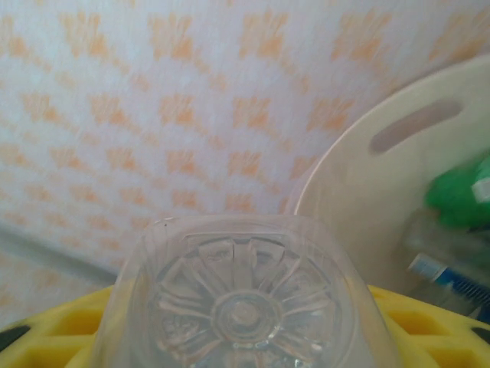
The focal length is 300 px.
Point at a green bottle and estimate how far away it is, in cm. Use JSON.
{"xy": [458, 193], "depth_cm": 29.0}
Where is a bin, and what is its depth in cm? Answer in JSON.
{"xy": [368, 183], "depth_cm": 33.1}
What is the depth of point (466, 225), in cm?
29.4
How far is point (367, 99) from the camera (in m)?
0.338
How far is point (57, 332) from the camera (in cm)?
6.4
